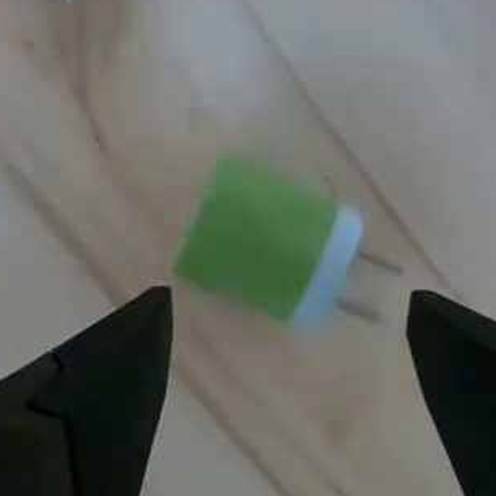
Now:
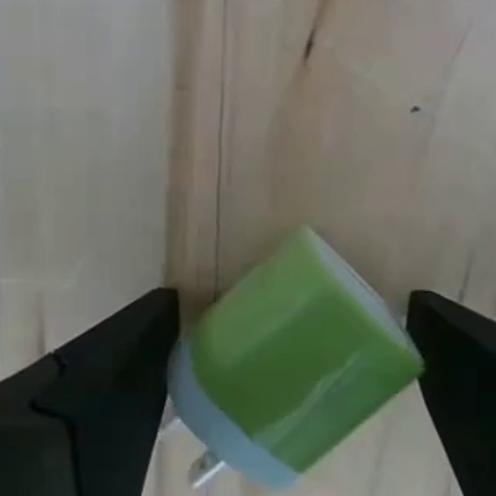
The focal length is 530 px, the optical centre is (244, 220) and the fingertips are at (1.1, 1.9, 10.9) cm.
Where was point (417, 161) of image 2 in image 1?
[220, 139]
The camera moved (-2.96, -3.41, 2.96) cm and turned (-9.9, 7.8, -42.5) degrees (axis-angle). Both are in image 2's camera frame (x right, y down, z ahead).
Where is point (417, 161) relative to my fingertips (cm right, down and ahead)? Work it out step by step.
In image 1: (220, 139)
Lens distortion: small
Without the rotation = (220, 139) rotated by (9.9, -7.8, 42.5) degrees = (249, 28)
Parallax in x = 249 - 417 = -168 px
Pixels from centre = 249 - 244 = 5 px
Depth = (focal length * move right - pixels from centre * move ahead) / parallax = (530 * (-2.96) - 5 * 2.96) / (-168) = (-1568.8 - 14.8) / (-168) = -1583.6 / (-168) = 9.4 cm
Right of the camera = (x - centre x) * depth / focal length = (417 - 244) * 9.4 / 530 = 3.1 cm
Down from the camera = (y - centre y) * depth / focal length = (161 - 220) * 9.4 / 530 = -1.0 cm
Offset = (right, down, depth) - fingertips = (3.1, -1.0, 9.4) - (1.1, 1.9, 10.9) = (2.0, -2.9, -1.5) cm
Is that point where the fingertips would close? no
